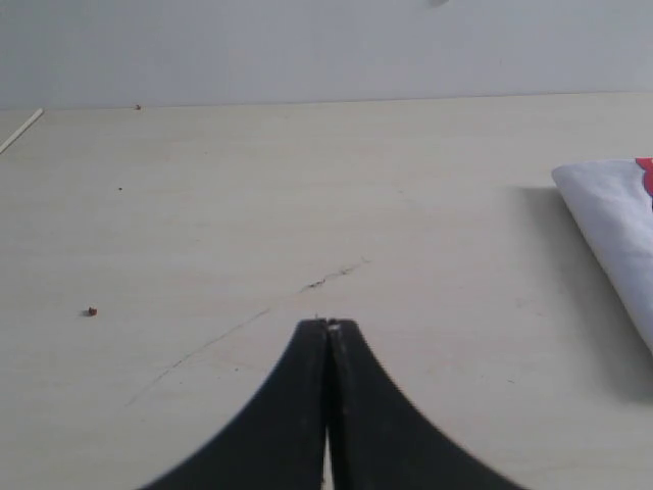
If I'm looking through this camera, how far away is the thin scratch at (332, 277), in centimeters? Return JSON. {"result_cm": 38.7}
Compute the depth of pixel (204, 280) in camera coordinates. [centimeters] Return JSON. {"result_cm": 39.0}
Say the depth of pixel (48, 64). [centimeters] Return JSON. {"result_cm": 63.4}
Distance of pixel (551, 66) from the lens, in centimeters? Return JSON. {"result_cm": 65.0}
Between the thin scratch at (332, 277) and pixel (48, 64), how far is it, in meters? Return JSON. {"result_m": 0.491}
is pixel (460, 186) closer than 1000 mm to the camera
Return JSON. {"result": true}
